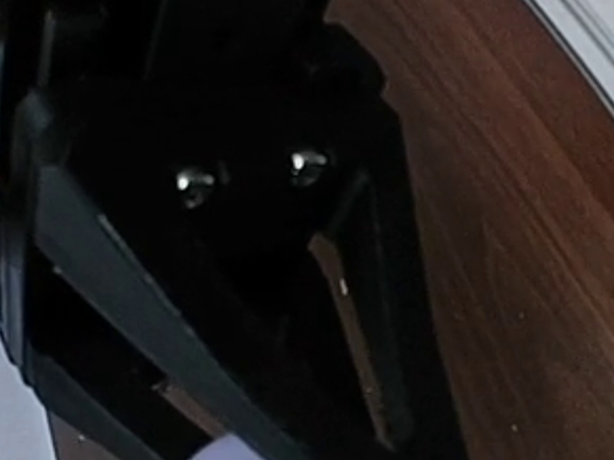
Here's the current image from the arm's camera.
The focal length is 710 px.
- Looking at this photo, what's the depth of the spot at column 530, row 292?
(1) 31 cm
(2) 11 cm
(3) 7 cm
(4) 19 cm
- (1)
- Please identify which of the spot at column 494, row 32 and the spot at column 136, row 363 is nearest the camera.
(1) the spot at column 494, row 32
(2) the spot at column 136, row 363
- (2)
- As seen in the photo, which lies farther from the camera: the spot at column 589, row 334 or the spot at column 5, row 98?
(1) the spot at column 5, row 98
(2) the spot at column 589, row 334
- (2)
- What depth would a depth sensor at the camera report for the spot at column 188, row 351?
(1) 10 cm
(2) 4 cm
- (1)
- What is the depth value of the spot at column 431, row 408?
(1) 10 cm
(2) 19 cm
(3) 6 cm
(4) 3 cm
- (1)
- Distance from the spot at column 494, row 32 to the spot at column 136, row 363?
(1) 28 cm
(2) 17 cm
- (1)
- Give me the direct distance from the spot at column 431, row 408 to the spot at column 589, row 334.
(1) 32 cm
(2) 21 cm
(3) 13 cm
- (2)
